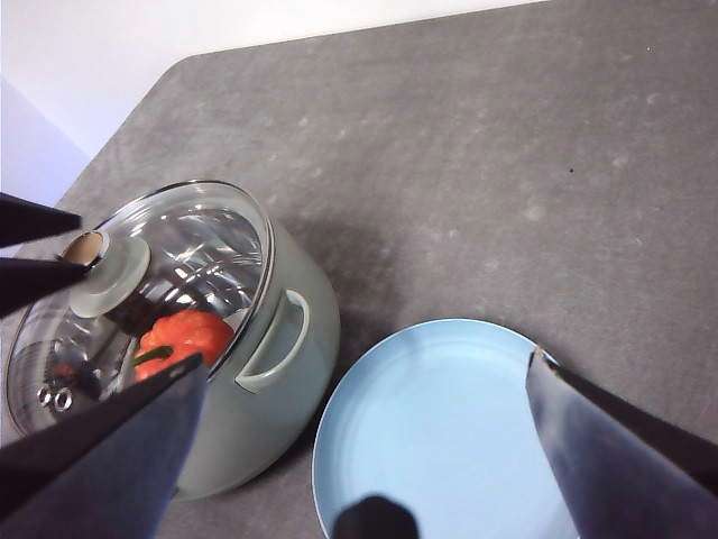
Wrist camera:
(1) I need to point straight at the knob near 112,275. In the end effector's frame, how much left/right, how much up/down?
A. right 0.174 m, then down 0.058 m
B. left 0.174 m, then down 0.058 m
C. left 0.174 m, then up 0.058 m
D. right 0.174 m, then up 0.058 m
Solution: B
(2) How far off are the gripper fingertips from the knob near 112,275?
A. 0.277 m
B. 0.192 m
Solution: A
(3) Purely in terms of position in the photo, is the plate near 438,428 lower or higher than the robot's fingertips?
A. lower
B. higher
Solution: A
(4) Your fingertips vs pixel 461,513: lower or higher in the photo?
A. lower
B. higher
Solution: B
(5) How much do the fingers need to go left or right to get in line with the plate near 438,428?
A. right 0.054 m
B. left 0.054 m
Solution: A
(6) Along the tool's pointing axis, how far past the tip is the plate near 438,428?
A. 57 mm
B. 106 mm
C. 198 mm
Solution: C
